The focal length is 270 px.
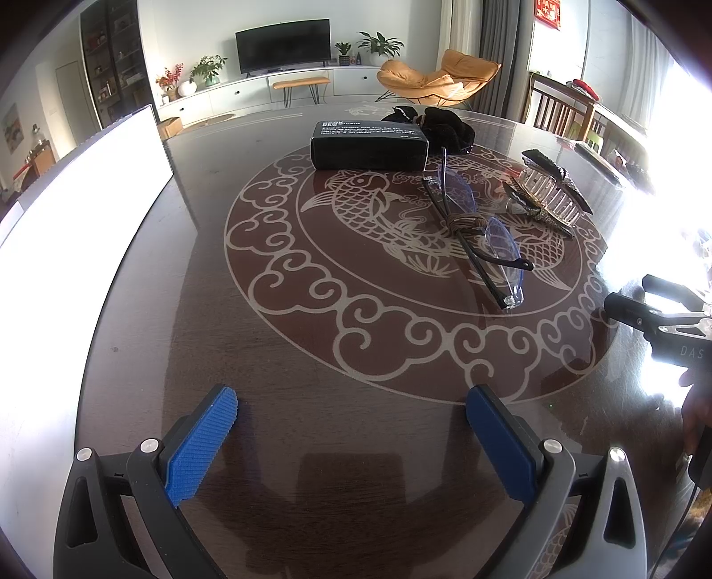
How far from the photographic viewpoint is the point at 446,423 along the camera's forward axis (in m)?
0.112

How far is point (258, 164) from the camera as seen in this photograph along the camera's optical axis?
261 millimetres

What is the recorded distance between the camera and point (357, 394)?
122mm

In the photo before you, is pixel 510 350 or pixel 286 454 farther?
pixel 510 350

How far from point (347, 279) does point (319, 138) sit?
0.488 ft

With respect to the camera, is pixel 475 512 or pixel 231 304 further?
pixel 231 304

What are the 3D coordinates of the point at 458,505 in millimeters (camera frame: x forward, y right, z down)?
(90, 47, 84)

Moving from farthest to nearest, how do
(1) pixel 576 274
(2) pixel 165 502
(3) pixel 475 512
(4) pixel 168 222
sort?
(4) pixel 168 222 → (1) pixel 576 274 → (3) pixel 475 512 → (2) pixel 165 502

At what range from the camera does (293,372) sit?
12.9 cm

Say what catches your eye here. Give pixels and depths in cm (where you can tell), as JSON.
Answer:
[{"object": "black box", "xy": [370, 145], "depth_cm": 21.8}, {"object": "white box", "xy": [89, 187]}, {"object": "black scrunchie", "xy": [445, 125], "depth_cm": 23.3}, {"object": "dark round table", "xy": [312, 356], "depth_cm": 13.3}]

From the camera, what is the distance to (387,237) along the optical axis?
182 mm

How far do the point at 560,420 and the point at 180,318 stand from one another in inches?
8.90

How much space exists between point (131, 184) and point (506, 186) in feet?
1.121

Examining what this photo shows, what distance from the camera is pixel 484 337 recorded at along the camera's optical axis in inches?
5.38

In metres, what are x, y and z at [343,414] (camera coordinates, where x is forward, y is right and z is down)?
(0.117, -0.002, 0.047)

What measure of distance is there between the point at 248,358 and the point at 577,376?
18.7cm

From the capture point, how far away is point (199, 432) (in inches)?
3.11

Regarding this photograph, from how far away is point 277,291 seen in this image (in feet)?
0.515
